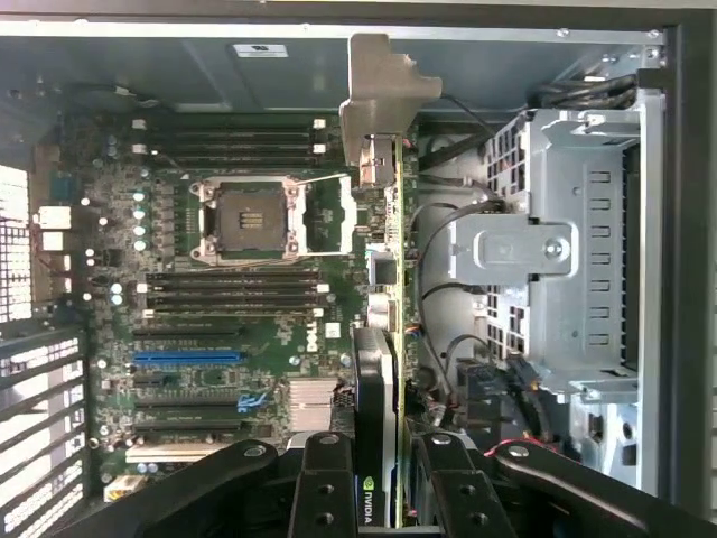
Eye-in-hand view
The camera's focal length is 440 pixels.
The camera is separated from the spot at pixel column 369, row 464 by 0.129 meters.
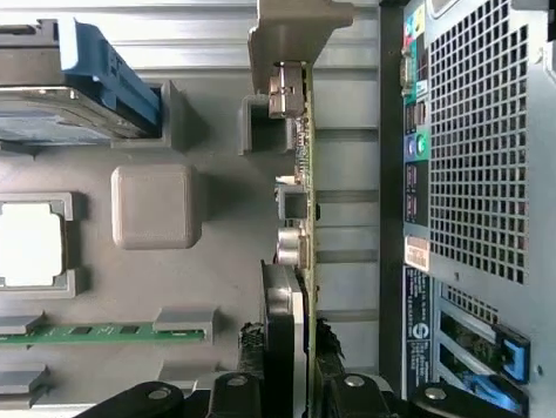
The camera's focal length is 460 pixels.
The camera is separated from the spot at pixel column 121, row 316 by 0.295 meters.
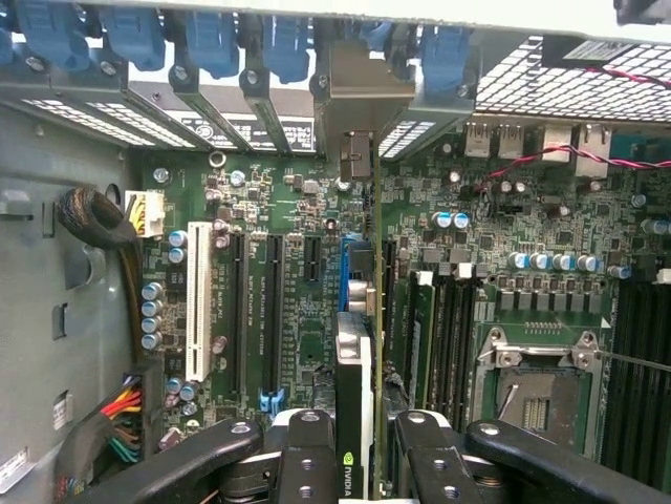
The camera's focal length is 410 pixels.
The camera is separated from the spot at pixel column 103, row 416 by 0.186 meters.
